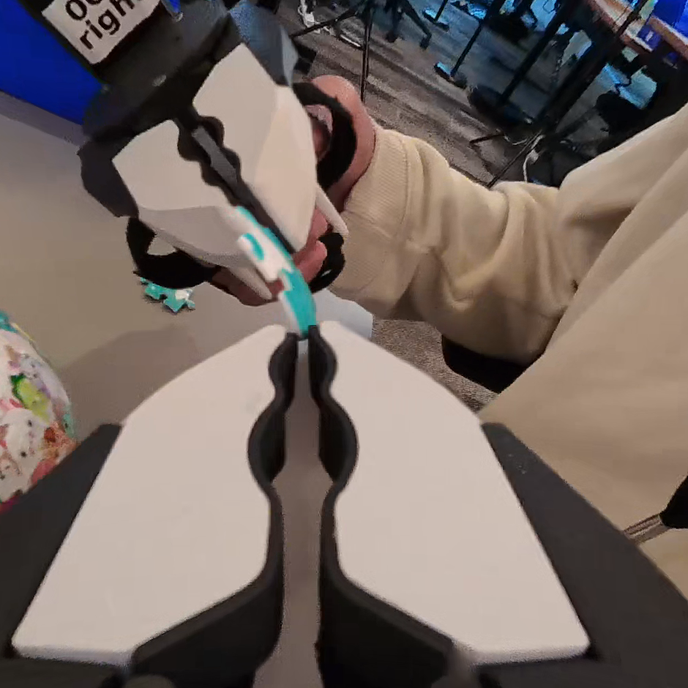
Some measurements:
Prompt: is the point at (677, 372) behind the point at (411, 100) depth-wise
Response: no

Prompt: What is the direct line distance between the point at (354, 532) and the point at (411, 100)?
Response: 137.1 in

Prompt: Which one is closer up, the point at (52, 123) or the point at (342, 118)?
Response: the point at (342, 118)

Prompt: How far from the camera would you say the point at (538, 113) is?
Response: 161.5 in

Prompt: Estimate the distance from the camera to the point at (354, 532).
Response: 3.0 in

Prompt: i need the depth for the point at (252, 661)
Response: 2.8 in

